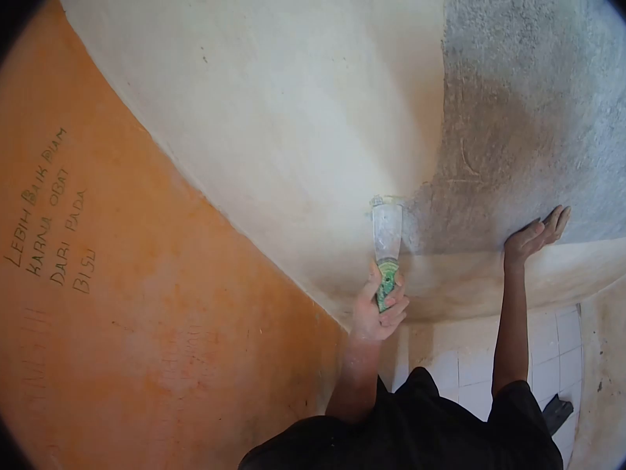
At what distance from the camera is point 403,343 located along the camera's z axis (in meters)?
1.345

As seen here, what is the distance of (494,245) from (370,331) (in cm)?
30.2

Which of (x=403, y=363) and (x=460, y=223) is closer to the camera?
(x=460, y=223)

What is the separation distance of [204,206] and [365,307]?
269mm

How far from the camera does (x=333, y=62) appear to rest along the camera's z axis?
5.98 inches

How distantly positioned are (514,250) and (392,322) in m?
0.273

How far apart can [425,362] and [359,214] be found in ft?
4.616

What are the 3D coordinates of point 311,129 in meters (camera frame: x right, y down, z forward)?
(-0.002, -0.102, 0.218)

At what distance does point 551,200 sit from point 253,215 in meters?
0.481

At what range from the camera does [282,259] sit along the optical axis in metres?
0.519

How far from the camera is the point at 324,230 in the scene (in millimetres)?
392

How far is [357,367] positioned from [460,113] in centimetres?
38.5

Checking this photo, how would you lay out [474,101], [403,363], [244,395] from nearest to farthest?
[474,101], [244,395], [403,363]

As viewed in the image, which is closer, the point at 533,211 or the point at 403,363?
the point at 533,211

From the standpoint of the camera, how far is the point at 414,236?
0.382 meters

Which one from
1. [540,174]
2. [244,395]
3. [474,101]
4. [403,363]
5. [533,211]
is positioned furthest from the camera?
[403,363]

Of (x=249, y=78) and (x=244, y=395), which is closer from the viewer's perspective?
(x=249, y=78)

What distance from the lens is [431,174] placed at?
0.251m

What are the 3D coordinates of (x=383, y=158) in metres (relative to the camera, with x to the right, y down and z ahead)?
(0.075, -0.083, 0.242)

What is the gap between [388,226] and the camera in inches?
12.49

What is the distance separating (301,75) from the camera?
0.541 feet

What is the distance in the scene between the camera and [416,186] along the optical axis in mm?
272

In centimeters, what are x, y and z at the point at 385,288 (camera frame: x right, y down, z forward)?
(10.2, 7.6, 32.7)
